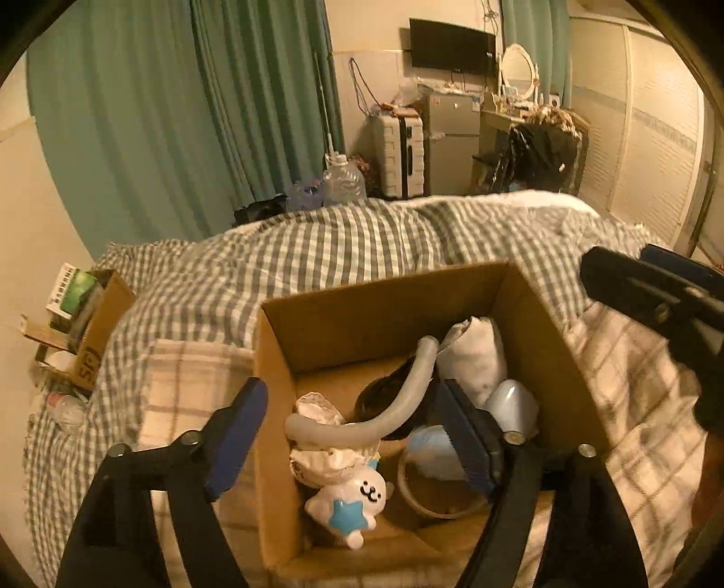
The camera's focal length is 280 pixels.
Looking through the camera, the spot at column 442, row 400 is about 10.2 cm away.
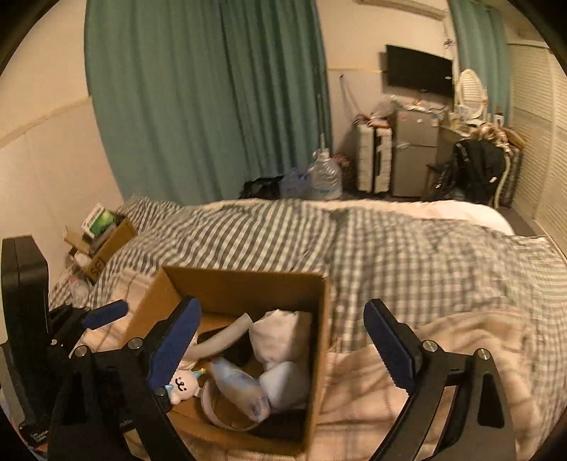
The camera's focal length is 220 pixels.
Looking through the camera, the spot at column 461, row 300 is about 21.6 cm away.
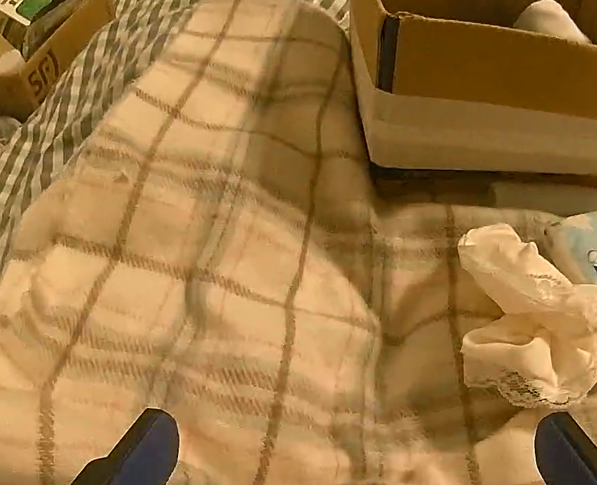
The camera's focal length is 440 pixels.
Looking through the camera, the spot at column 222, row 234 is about 20.7 cm away.
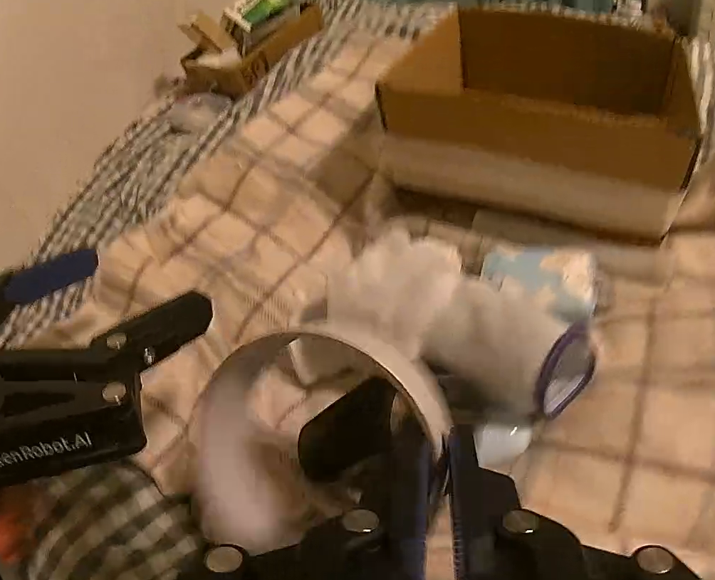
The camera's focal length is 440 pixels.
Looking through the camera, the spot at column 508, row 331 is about 16.7 cm away.
